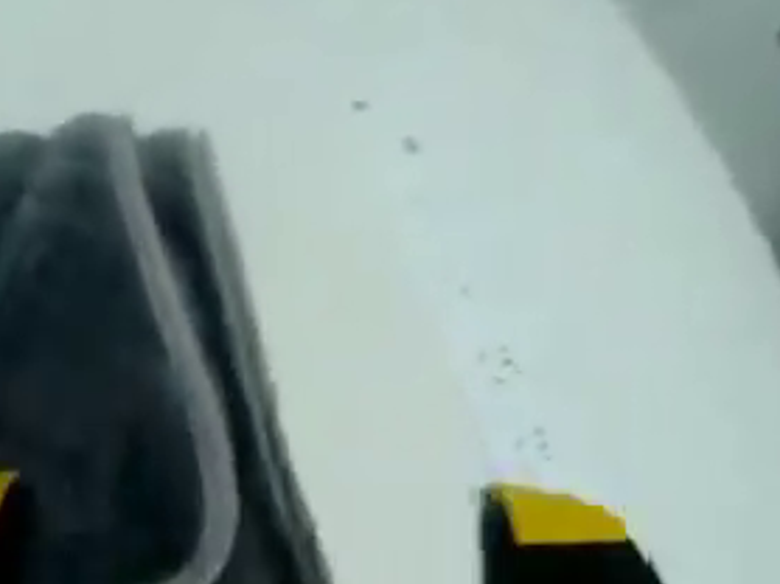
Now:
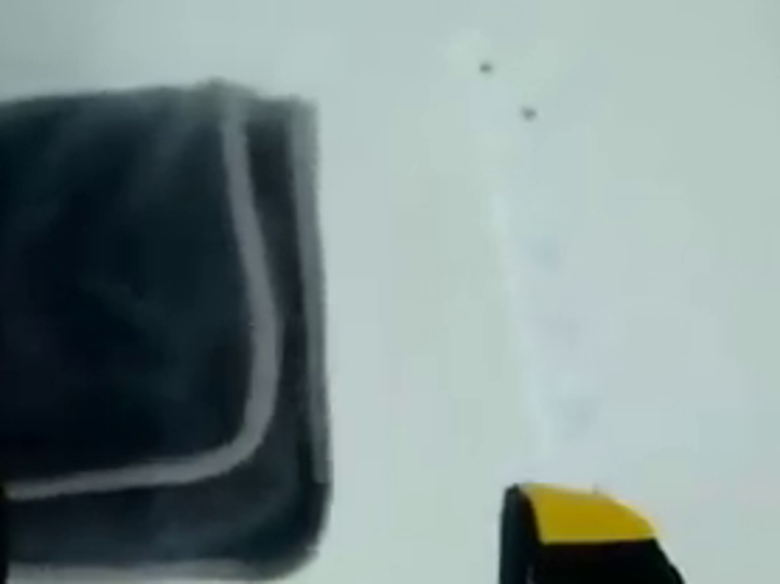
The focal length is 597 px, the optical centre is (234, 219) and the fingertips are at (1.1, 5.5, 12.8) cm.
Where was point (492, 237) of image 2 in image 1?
[408, 272]
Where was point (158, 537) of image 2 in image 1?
out of view
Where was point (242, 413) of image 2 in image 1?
[199, 520]
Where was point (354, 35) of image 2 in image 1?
[228, 73]
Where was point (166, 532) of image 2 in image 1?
out of view
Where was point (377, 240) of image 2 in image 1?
[299, 286]
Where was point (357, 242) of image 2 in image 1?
[280, 291]
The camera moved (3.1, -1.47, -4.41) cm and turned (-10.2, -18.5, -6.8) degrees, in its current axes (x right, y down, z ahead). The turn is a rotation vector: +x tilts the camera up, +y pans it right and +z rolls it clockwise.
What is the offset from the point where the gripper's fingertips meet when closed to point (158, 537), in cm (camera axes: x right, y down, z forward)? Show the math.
Same point in image 1: out of view, so can't triangulate
Estimated depth ~ 19.5 cm
Right of the camera ~ -2.8 cm
Down from the camera ~ 11.6 cm
Offset = (right, down, depth) - fingertips = (-2.8, 11.6, 19.5) - (1.1, 5.5, 12.8) = (-3.9, 6.1, 6.7) cm
Would closing now pinch that exact spot? no
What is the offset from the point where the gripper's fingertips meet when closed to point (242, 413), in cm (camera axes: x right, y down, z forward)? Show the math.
Same point in image 1: (199, 520)
Lens distortion: large, but it has little effect on this depth
Corrected for the turn = (199, 520) rotated by (10.2, 18.5, 6.8) degrees = (363, 407)
Parallax in x = 363 - 242 = 121 px
Pixels from centre = 363 - 234 = 129 px
Depth = (focal length * move right - pixels from centre * move ahead) / parallax = (597 * 3.1 - 129 * (-4.41)) / 121 = (1850.7 - (-568.89)) / 121 = 2419.59 / 121 = 20.0 cm
Right of the camera ~ 0.3 cm
Down from the camera ~ 6.7 cm
Offset = (right, down, depth) - fingertips = (0.3, 6.7, 20.0) - (1.1, 5.5, 12.8) = (-0.8, 1.2, 7.2) cm
Would closing now pinch that exact spot? no
